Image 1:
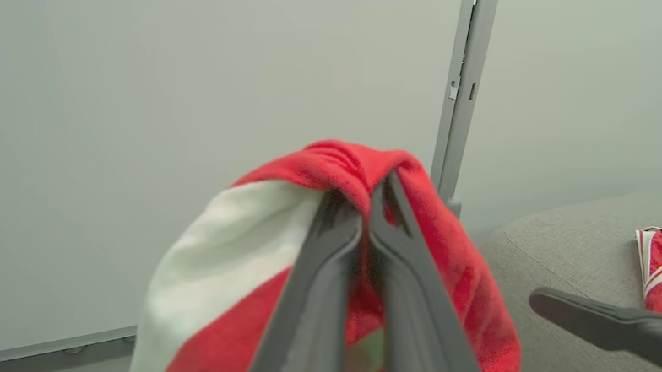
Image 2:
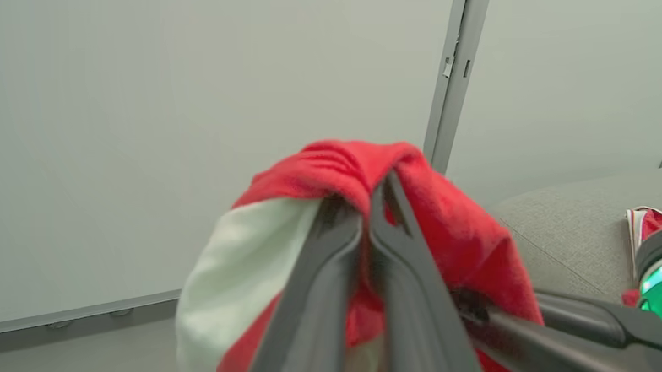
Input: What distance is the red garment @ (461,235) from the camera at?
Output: About 10.5 centimetres from the camera.
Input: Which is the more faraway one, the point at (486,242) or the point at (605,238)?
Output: The point at (605,238) sits farther back.
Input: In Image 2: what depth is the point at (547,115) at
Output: Estimated at 94.1 centimetres.
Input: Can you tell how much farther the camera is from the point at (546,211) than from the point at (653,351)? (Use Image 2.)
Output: Looks like 45.9 centimetres.
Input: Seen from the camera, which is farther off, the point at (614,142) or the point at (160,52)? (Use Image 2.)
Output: the point at (614,142)
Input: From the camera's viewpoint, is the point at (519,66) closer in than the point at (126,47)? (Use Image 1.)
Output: No.
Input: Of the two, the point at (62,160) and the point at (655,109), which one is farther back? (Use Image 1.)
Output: My answer is the point at (655,109).
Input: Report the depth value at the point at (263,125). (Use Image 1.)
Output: 65.4 centimetres, roughly.
